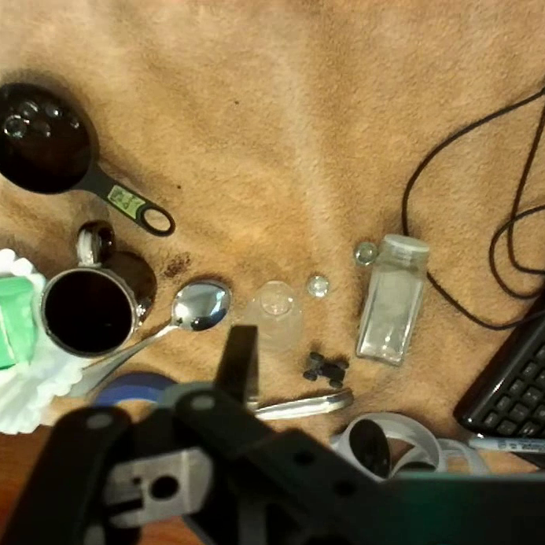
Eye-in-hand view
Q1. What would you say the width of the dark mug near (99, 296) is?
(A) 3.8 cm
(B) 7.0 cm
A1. B

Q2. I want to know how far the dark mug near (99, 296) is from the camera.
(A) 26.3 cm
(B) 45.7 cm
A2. B

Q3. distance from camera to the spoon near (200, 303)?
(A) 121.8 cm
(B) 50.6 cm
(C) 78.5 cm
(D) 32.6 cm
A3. B

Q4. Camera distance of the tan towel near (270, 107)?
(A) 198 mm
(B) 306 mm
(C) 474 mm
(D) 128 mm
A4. C

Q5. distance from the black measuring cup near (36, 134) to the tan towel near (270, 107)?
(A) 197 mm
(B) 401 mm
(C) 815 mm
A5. A

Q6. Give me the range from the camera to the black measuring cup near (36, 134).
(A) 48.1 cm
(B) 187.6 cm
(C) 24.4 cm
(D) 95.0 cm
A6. A

